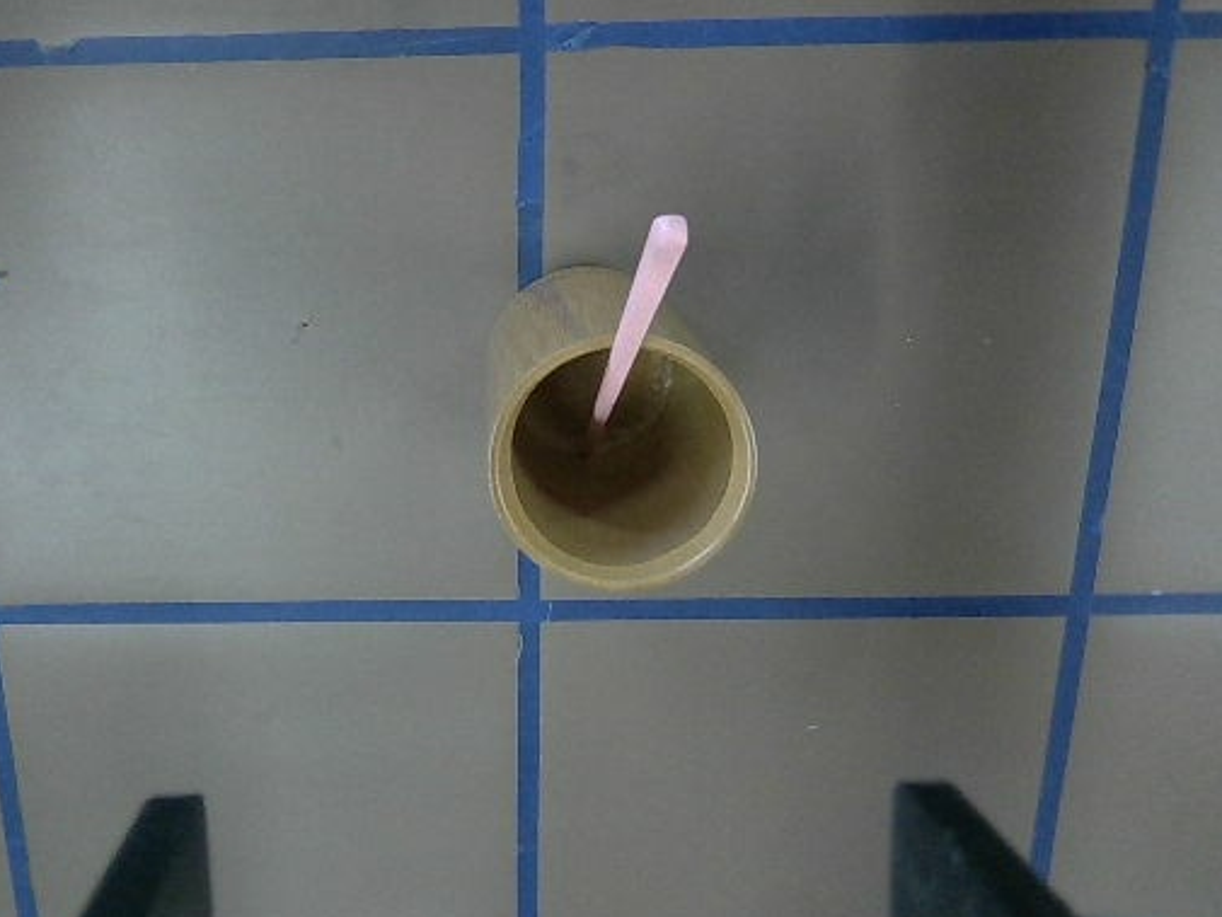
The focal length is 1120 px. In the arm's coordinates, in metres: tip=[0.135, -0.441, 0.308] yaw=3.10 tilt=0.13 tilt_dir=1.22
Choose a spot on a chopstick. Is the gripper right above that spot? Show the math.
Chopstick: pixel (637, 332)
Spot straight below the gripper: (524, 457)
Error right in the picture ≈ 0.029 m
Error up in the picture ≈ 0.046 m
Picture right, in the arm's axes = (cos(yaw), sin(yaw)) = (cos(3.10), sin(3.10)) = (-0.999, 0.042)
Picture up, in the arm's axes = (-sin(yaw), cos(yaw)) = (-0.042, -0.999)
Move = error right * picture right + error up * picture up = 0.029 * (-0.999, 0.042) + 0.046 * (-0.042, -0.999) = (-0.031, -0.045) m
Target = tip + move = (0.135, -0.441) + (-0.031, -0.045) = (0.104, -0.486) m
Length of the move = sqrt((-0.031)^2 + (-0.045)^2) = 0.055 m
Lined up (within 0.02 m)? 0.055 >= 0.02, so no
